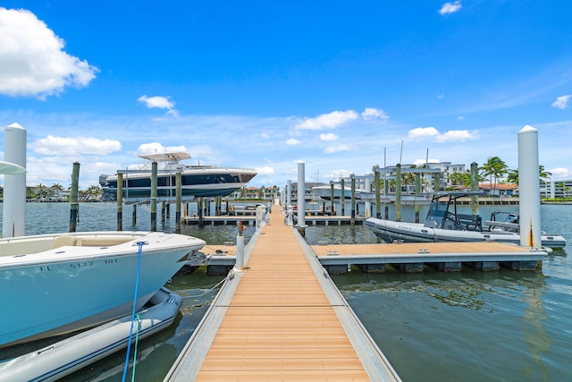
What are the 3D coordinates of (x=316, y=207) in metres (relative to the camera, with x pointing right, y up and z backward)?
(5.39, -2.97, -52.22)

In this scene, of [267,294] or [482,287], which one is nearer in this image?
[267,294]

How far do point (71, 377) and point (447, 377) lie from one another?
18.7 feet

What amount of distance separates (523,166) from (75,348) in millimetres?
13287

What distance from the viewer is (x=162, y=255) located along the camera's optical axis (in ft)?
19.8

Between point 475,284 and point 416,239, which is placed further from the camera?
point 416,239

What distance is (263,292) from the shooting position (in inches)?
240

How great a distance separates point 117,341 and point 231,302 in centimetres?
192

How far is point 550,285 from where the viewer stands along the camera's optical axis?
9070 millimetres

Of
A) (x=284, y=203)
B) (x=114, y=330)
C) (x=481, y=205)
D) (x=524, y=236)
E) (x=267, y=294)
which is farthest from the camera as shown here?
(x=481, y=205)

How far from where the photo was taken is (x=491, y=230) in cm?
1566

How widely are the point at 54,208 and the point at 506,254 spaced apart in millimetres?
77370

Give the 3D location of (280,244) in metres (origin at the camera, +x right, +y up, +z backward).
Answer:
(-0.22, -2.07, -11.52)

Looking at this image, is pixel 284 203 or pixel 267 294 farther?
pixel 284 203

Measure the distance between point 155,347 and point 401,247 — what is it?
8.91 metres

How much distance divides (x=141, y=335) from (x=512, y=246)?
12.6 metres

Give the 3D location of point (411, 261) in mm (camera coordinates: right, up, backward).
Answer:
(4252, -2391, -10117)

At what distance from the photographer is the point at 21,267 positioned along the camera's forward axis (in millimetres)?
4551

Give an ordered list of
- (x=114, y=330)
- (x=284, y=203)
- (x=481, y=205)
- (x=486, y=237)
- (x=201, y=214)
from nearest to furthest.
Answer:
(x=114, y=330)
(x=486, y=237)
(x=201, y=214)
(x=284, y=203)
(x=481, y=205)

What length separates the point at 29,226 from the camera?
26.3m

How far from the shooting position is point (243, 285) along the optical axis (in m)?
6.54

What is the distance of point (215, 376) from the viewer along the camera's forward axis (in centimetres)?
333

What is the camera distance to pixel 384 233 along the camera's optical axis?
14.9 m
